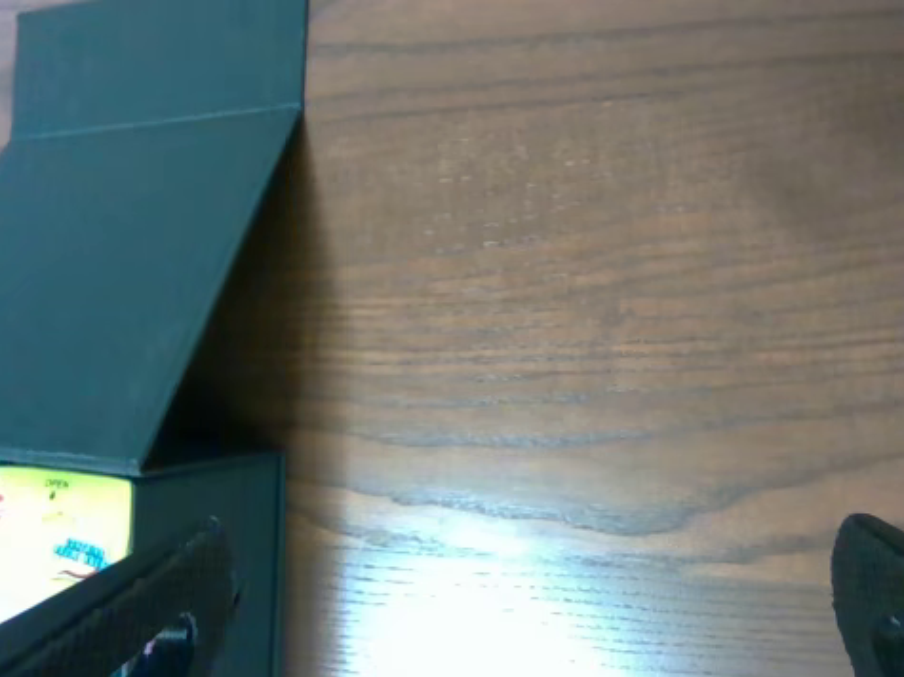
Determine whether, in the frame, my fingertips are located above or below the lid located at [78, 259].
below
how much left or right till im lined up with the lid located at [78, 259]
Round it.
left: 0.21m
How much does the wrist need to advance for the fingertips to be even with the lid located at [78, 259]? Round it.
roughly 0.20m
